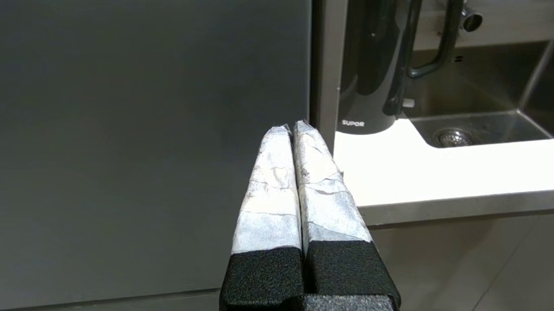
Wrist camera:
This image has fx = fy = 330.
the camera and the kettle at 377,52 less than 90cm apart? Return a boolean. true
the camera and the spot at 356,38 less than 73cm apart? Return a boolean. true
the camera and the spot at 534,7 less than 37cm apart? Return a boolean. false
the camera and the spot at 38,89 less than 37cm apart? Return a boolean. true
